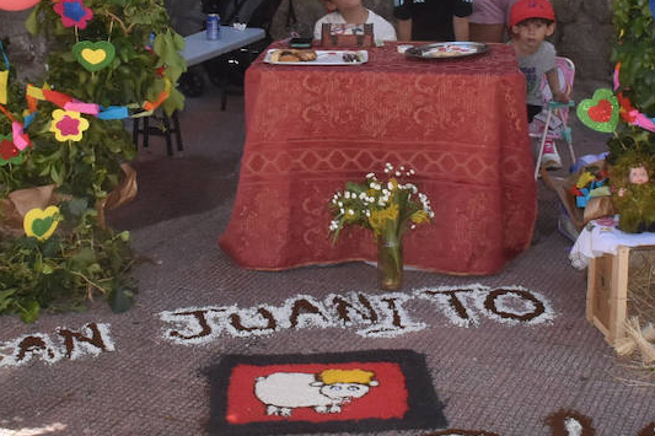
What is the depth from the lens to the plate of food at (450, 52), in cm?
576.6
